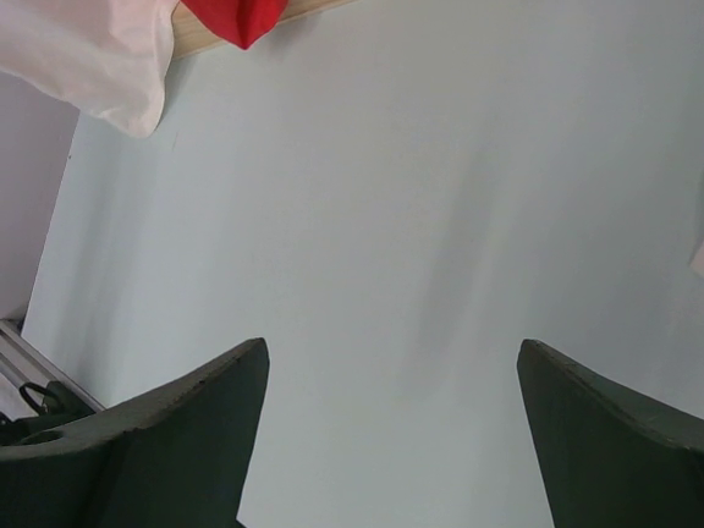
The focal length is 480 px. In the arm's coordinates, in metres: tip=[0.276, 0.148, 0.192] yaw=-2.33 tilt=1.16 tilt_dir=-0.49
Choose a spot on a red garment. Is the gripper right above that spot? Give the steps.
Red garment: pixel (237, 18)
Going straight down, the gripper lands at: (543, 364)
Offset right in the picture ≈ -0.214 m
Offset up in the picture ≈ 0.286 m
Picture right, in the arm's axes = (cos(yaw), sin(yaw)) = (cos(-2.33), sin(-2.33)) = (-0.688, -0.725)
Picture up, in the arm's axes = (-sin(yaw), cos(yaw)) = (0.725, -0.688)
Move = offset right × picture right + offset up × picture up = -0.214 × (-0.688, -0.725) + 0.286 × (0.725, -0.688) = (0.355, -0.042) m
Goal = tip + move = (0.276, 0.148) + (0.355, -0.042) = (0.631, 0.106) m
Length of the move = √(0.355² + (-0.042)²) = 0.357 m
Lined up (within 0.02 m)? 0.357 ≥ 0.02, so no
